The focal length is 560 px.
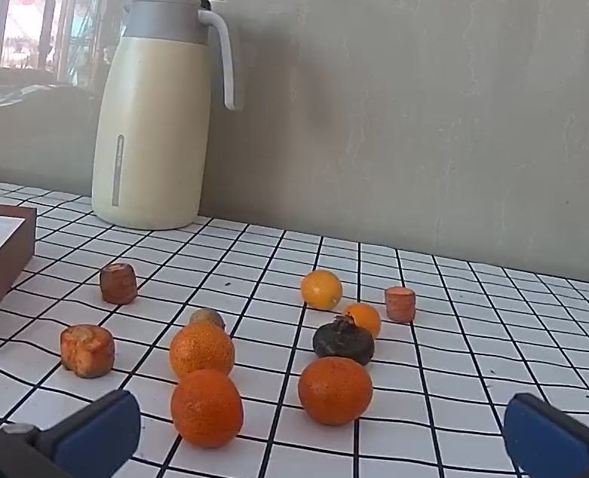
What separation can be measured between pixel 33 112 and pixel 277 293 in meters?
0.507

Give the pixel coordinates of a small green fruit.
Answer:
(207, 317)

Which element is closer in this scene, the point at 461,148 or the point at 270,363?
the point at 270,363

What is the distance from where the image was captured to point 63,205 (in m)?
0.674

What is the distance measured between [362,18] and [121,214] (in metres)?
0.381

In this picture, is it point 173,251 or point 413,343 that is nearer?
point 413,343

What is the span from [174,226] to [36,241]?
0.165m

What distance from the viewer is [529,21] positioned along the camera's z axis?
0.647 meters

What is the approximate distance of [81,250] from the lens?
0.536m

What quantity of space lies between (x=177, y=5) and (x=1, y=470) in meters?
0.588

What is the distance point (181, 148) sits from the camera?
0.618 meters

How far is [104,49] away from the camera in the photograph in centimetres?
72.3

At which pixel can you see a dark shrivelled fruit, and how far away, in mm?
(345,342), 378 mm

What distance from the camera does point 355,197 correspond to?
2.390 ft

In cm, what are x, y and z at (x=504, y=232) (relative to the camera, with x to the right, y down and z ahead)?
(27.9, -1.0, 71.4)

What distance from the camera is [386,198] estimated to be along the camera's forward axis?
0.724 metres

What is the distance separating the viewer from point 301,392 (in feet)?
1.030

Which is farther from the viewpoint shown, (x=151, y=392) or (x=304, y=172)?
(x=304, y=172)

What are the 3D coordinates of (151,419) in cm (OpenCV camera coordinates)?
(-7.9, 9.8, 29.1)
